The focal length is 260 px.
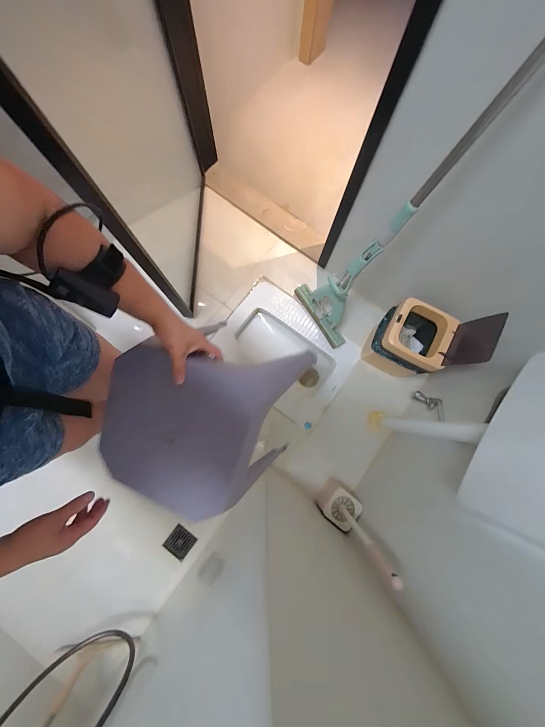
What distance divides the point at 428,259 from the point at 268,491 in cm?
114.2

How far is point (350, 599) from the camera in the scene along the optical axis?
33.83 inches

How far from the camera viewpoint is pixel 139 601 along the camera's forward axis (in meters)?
0.948

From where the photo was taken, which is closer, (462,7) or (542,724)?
(542,724)

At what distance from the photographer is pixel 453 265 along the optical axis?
3.025ft

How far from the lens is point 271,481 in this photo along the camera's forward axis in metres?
1.147

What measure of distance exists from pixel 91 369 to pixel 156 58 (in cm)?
124.5

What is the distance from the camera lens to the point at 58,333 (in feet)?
1.501

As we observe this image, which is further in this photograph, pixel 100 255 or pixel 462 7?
pixel 462 7

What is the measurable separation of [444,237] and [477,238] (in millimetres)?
95

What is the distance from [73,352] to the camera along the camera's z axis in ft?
1.640

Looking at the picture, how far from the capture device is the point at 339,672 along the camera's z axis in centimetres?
67.9

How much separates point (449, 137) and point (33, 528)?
3.821ft

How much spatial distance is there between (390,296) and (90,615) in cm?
169.5

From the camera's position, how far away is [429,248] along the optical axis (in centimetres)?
93.3

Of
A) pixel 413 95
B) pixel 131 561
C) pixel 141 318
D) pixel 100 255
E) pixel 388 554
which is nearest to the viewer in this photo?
pixel 100 255

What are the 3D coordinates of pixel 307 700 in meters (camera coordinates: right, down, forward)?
(0.085, 0.811, 0.615)

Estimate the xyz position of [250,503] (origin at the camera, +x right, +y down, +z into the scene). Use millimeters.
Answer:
(-97, 609, 1112)

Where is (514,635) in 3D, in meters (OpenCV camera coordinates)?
(0.442, 0.495, 0.465)

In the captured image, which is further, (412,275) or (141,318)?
(412,275)

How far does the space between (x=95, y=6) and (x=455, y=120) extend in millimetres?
1316

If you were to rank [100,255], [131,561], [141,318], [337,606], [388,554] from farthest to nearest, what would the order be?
[131,561] > [337,606] > [388,554] > [141,318] > [100,255]

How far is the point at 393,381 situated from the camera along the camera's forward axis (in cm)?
108.8
